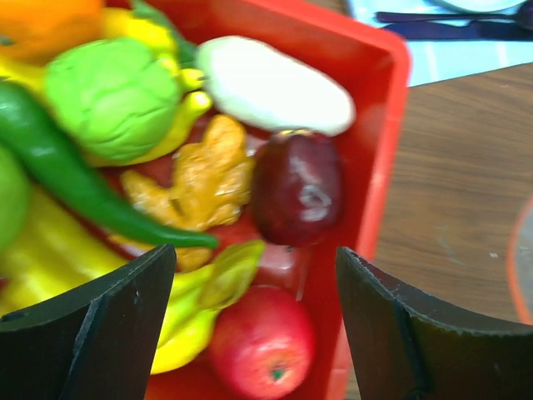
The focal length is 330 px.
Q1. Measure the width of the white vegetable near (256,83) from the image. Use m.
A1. 0.056 m

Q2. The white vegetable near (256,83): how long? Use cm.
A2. 12.3 cm

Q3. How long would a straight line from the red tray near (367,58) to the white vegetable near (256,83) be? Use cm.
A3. 8.4 cm

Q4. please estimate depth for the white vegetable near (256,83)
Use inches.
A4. 8.9 in

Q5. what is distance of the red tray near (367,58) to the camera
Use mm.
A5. 235 mm

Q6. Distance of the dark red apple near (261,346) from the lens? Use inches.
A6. 8.3 in

